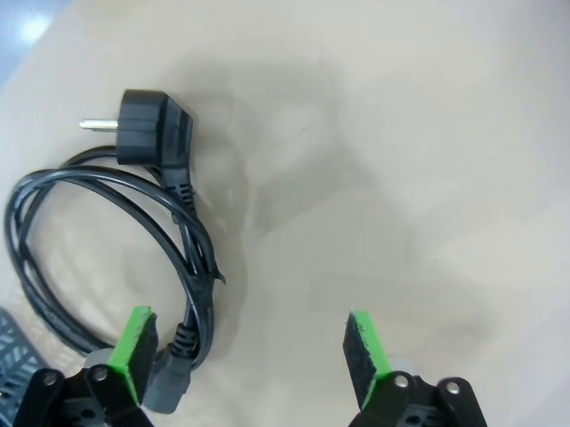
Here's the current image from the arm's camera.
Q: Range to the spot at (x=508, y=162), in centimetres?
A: Approx. 15.6 centimetres
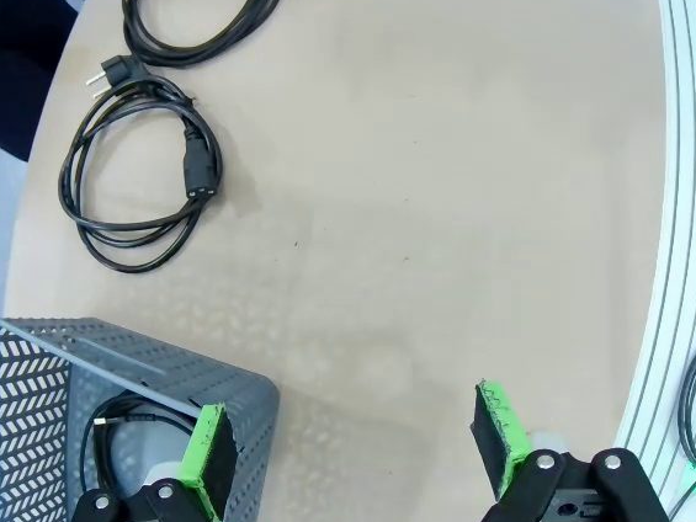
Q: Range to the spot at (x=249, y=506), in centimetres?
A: Approx. 29.7 centimetres
